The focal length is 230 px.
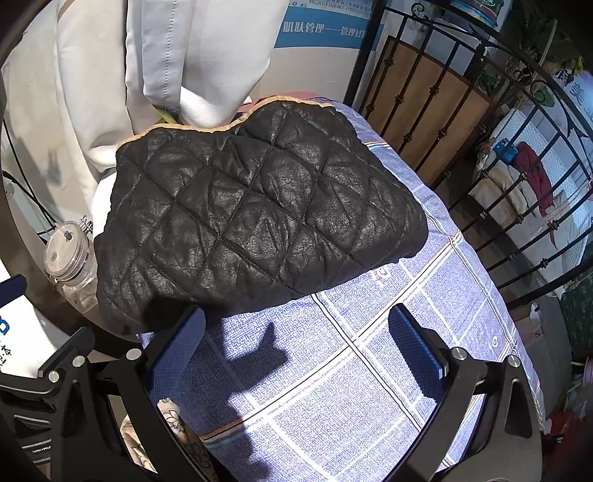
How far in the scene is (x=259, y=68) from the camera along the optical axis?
281 millimetres

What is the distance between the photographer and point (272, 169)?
0.795 ft

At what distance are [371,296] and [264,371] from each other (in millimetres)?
191

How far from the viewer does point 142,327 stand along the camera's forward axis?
0.18 meters

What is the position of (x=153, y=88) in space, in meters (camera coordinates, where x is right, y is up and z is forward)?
(-0.199, 0.212, 0.219)

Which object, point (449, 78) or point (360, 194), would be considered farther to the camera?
point (449, 78)

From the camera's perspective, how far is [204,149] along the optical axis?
256 millimetres

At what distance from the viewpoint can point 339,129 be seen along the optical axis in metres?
0.30

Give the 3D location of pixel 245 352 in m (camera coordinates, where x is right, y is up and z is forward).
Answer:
(-0.062, -0.139, 0.252)

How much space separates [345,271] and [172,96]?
345mm

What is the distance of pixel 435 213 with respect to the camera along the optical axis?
0.44m

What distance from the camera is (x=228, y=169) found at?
245 mm

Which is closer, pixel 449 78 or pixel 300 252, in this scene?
pixel 300 252

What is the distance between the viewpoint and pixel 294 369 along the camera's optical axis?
25.3 cm

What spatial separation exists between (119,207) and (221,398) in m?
0.26

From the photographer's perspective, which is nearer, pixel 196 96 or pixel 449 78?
pixel 196 96

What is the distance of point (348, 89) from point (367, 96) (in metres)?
0.10
